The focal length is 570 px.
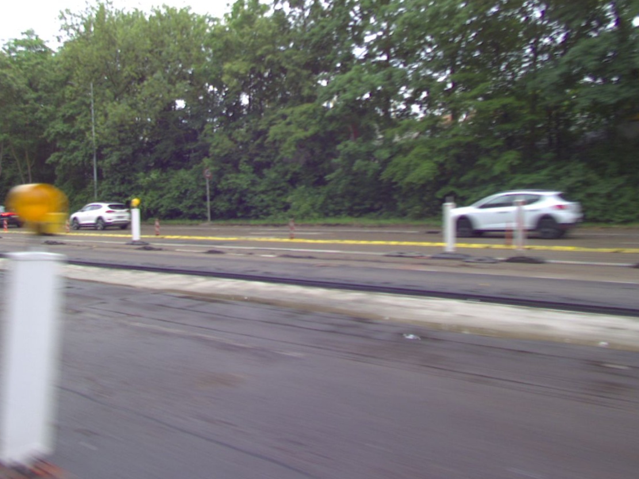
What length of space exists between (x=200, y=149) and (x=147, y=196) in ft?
15.8

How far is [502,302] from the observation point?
334 inches

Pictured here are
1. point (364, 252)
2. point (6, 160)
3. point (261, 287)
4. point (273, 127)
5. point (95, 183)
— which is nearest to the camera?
point (261, 287)

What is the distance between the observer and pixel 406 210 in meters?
27.7

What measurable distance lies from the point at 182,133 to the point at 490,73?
20280 mm

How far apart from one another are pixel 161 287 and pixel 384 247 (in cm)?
750

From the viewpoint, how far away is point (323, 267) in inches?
460

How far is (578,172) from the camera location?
22.6m

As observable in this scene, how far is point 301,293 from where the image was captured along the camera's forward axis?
962cm

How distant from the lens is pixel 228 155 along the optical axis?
107 feet

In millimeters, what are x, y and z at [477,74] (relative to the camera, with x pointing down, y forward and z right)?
(-6581, 24300, 6344)

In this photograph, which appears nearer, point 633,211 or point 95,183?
point 633,211

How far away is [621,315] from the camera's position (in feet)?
24.9

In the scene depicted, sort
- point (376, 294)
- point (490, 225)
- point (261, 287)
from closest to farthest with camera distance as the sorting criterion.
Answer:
point (376, 294) < point (261, 287) < point (490, 225)

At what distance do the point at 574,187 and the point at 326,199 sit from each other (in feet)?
42.9

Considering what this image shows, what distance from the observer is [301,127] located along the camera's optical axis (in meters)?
29.6

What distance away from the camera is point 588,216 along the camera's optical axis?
1854cm

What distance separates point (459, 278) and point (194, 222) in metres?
24.7

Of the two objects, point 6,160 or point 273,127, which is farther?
point 6,160

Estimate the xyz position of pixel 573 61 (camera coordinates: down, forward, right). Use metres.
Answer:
(-5.94, 20.73, 8.56)

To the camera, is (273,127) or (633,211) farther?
(273,127)

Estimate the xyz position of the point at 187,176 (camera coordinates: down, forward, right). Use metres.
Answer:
(-3.58, 33.00, -7.75)

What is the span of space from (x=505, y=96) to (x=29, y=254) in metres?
18.4
